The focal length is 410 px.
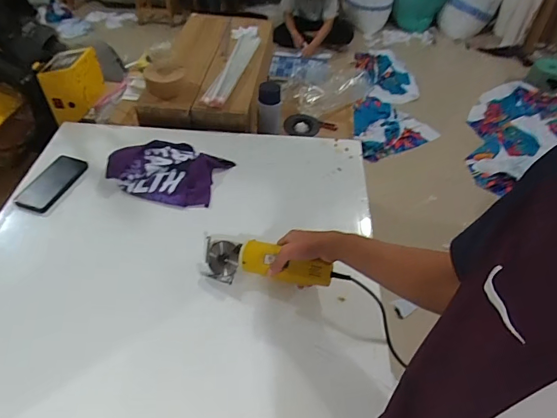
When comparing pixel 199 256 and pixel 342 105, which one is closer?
pixel 199 256

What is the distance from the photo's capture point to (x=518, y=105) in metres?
2.37

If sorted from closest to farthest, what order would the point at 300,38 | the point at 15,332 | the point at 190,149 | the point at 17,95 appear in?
the point at 15,332
the point at 190,149
the point at 17,95
the point at 300,38

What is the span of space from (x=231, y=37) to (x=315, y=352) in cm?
98.7

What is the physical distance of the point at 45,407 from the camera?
60.6cm

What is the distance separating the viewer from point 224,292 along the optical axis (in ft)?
2.45

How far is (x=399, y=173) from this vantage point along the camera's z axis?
83.34 inches

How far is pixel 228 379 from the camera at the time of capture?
2.168 ft

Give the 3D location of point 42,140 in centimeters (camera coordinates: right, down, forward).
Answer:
(-72.9, -21.1, 125.8)

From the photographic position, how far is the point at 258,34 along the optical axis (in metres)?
1.25

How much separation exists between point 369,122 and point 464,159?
1.845 ft

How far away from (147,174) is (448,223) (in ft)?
4.73

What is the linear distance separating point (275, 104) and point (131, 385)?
0.75 meters

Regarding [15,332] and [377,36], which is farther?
[377,36]

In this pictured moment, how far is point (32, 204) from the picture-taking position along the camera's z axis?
2.909 ft

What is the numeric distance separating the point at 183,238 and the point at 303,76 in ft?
2.48

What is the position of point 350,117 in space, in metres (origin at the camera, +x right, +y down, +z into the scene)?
(0.222, -0.281, 1.246)

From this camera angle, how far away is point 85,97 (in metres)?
1.15

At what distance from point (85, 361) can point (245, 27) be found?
1063mm

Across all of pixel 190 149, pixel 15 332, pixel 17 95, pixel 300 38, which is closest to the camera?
pixel 15 332

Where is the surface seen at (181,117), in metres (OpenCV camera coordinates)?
(-0.255, -0.240, 1.066)

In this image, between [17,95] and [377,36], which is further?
[377,36]

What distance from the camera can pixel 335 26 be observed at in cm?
257.1
